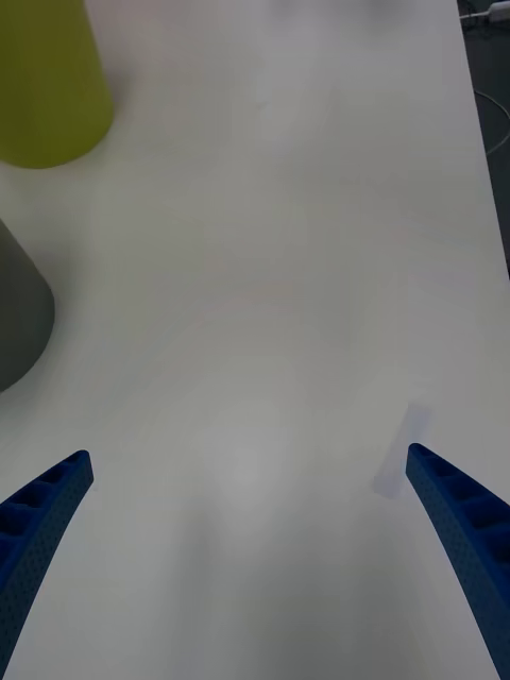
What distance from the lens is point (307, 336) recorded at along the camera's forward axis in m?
0.377

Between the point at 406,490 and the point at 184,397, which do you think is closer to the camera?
the point at 406,490

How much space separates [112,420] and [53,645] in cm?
16.3

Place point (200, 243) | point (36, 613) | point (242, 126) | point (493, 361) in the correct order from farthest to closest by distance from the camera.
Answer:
point (242, 126), point (200, 243), point (493, 361), point (36, 613)

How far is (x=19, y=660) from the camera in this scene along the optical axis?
0.961 feet

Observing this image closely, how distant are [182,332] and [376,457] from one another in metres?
0.200

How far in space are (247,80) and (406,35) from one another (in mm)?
217

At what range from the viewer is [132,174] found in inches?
18.16

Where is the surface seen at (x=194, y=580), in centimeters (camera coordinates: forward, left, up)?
(30.7, 4.3, -17.7)

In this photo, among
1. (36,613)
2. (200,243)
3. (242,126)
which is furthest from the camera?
(242,126)

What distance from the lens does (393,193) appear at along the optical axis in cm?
43.5

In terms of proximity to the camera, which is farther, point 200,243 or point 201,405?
point 200,243

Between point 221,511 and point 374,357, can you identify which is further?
point 374,357

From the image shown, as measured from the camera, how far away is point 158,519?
324 mm

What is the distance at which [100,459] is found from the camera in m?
0.343

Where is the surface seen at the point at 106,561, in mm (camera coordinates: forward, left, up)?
(314, 111, -167)

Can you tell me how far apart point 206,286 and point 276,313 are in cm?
7.4

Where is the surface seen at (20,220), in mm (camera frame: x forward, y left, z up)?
(445, 250, 131)

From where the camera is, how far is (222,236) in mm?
423

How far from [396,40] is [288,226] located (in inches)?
12.65

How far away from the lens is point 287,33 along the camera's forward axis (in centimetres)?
54.2

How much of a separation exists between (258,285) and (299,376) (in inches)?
3.86

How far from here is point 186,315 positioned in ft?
1.281
